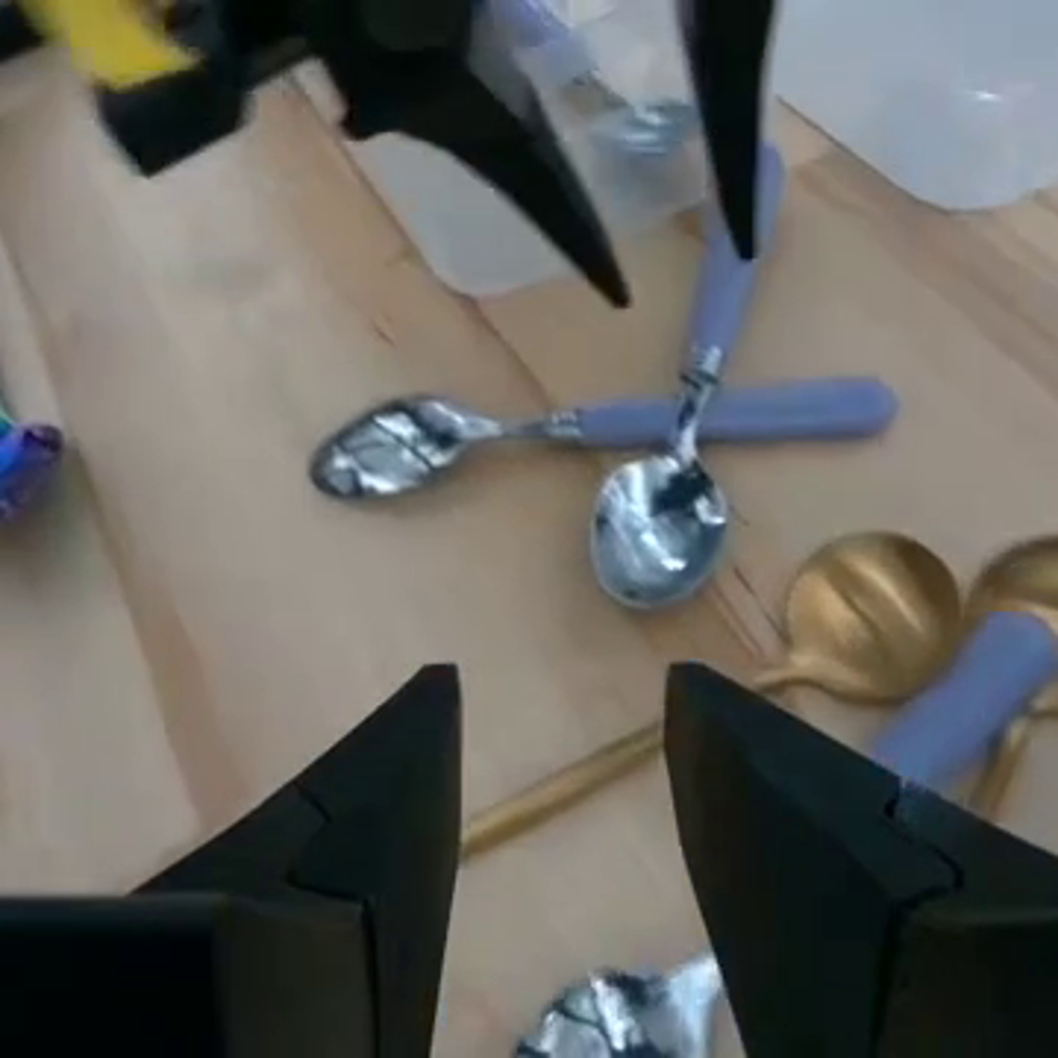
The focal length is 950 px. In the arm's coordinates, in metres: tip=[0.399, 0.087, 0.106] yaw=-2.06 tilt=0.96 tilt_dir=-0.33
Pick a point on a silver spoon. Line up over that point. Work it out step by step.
Silver spoon: at (659, 515)
Spot straight below the gripper: (650, 918)
Error right in the image ≈ 0.011 m
Error up in the image ≈ 0.092 m
Image right, in the arm's axes = (cos(yaw), sin(yaw)) = (cos(-2.06), sin(-2.06)) = (-0.470, -0.883)
Image up, in the arm's axes = (-sin(yaw), cos(yaw)) = (0.883, -0.470)
Move = error right × image right + error up × image up = 0.011 × (-0.470, -0.883) + 0.092 × (0.883, -0.470) = (0.076, -0.053) m
Goal = tip + move = (0.399, 0.087) + (0.076, -0.053) = (0.475, 0.034) m
Distance to move = √(0.076² + (-0.053)²) = 0.093 m
Lined up to begin with (within 0.02 m)? 0.093 ≥ 0.02, so no
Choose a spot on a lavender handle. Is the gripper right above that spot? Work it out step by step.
Lavender handle: at (947, 724)
Spot straight below the gripper: (650, 918)
Error right in the image ≈ 0.069 m
Error up in the image ≈ 0.036 m
Image right, in the arm's axes = (cos(yaw), sin(yaw)) = (cos(-2.06), sin(-2.06)) = (-0.470, -0.883)
Image up, in the arm's axes = (-sin(yaw), cos(yaw)) = (0.883, -0.470)
Move = error right × image right + error up × image up = 0.069 × (-0.470, -0.883) + 0.036 × (0.883, -0.470) = (-0.001, -0.078) m
Goal = tip + move = (0.399, 0.087) + (-0.001, -0.078) = (0.398, 0.009) m
Distance to move = √((-0.001)² + (-0.078)²) = 0.078 m
Lined up (within 0.02 m)? 0.078 ≥ 0.02, so no
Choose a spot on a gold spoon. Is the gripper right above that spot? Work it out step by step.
Gold spoon: at (877, 606)
Spot straight below the gripper: (650, 918)
Error right in the image ≈ 0.059 m
Error up in the image ≈ 0.063 m
Image right, in the arm's axes = (cos(yaw), sin(yaw)) = (cos(-2.06), sin(-2.06)) = (-0.470, -0.883)
Image up, in the arm's axes = (-sin(yaw), cos(yaw)) = (0.883, -0.470)
Move = error right × image right + error up × image up = 0.059 × (-0.470, -0.883) + 0.063 × (0.883, -0.470) = (0.028, -0.082) m
Goal = tip + move = (0.399, 0.087) + (0.028, -0.082) = (0.427, 0.005) m
Distance to move = √(0.028² + (-0.082)²) = 0.087 m
Lined up (within 0.02 m)? 0.087 ≥ 0.02, so no
